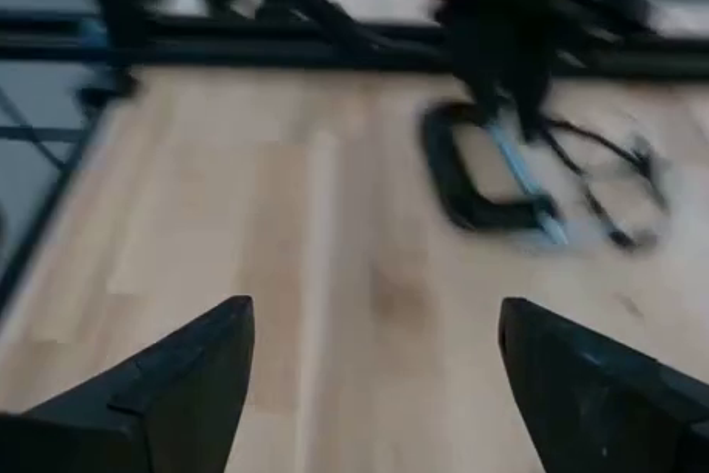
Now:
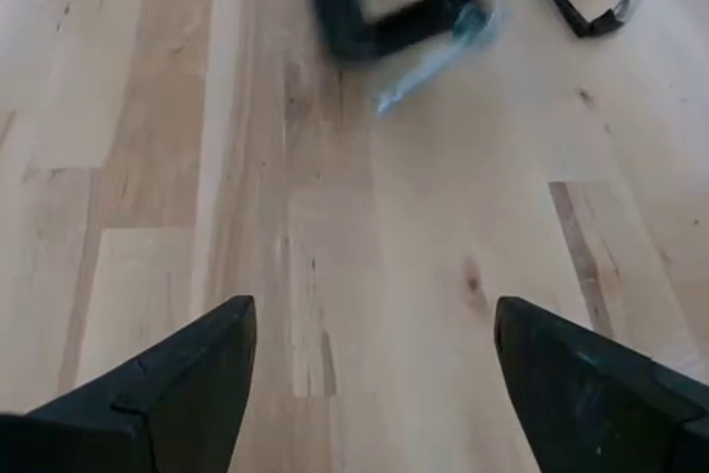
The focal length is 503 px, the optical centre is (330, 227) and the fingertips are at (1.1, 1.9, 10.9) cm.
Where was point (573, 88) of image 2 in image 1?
[617, 294]
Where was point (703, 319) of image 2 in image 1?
out of view
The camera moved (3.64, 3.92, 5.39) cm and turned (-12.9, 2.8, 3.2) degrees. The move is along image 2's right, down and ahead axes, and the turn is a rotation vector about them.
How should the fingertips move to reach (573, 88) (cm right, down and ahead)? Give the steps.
Same point in image 1: (617, 294)
Lens distortion: small
With the camera's turn undone = (617, 294) rotated by (12.9, -2.8, -3.2) degrees = (585, 165)
Shift in y = 165 - 88 = 77 px
Pixels from centre = 165 - 227 = -62 px
Depth = (focal length * move down - pixels from centre * move ahead) / shift = (503 * 3.92 - (-62) * 5.39) / 77 = (1971.76 - (-334.18)) / 77 = 2305.94 / 77 = 29.9 cm
Right of the camera: about 14.6 cm
Down from the camera: about -8.3 cm
From the fingertips = (right, down, depth) - fingertips = (14.6, -8.3, 29.9) - (1.1, 1.9, 10.9) = (13.5, -10.2, 19.0) cm
Would closing now pinch that exact spot? no
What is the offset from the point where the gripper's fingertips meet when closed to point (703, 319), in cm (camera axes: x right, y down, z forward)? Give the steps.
Same point in image 1: out of view, so can't triangulate
Depth: about 22.4 cm
Right of the camera: about 16.8 cm
Down from the camera: about 4.1 cm
From the fingertips = (right, down, depth) - fingertips = (16.8, 4.1, 22.4) - (1.1, 1.9, 10.9) = (15.7, 2.2, 11.5) cm
Would closing now pinch that exact spot? no
